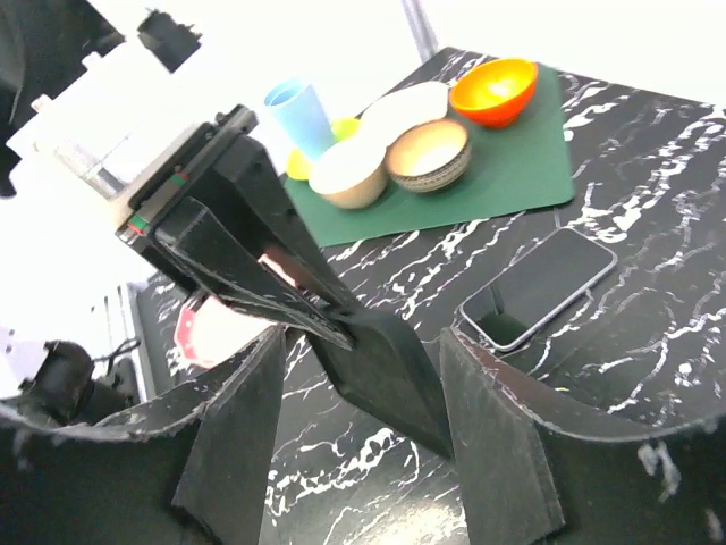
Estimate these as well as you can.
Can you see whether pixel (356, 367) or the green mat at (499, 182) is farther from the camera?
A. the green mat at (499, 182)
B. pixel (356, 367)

A.

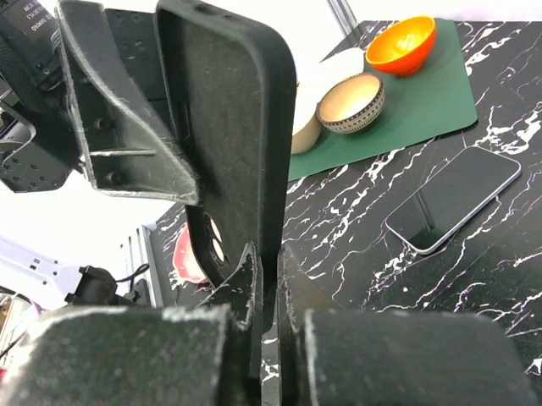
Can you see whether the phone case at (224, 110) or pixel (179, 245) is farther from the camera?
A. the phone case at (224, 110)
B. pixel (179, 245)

B.

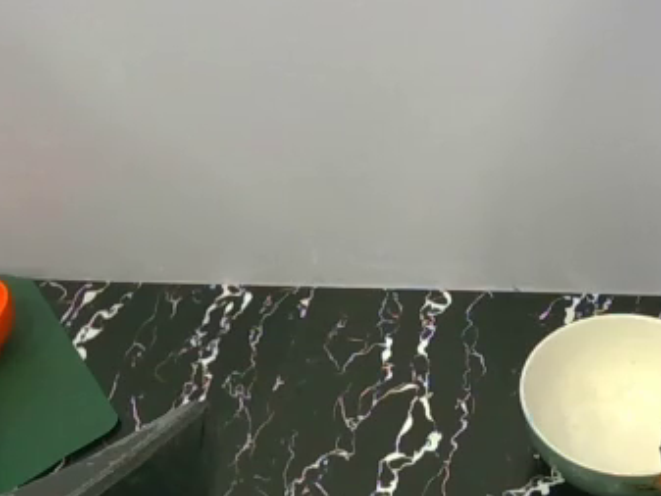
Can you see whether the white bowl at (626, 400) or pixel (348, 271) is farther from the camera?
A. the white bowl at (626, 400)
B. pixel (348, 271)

B.

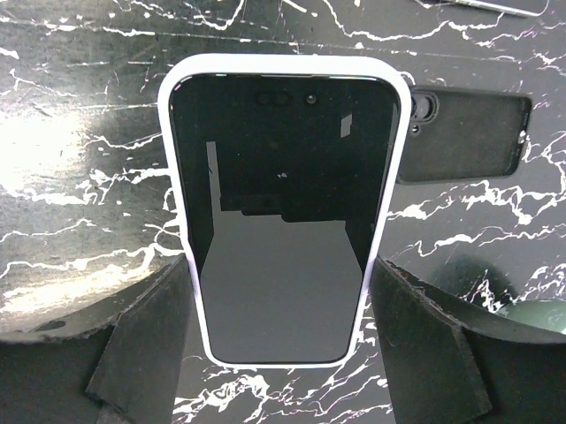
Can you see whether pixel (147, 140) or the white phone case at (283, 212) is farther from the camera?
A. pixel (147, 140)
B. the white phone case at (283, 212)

A.

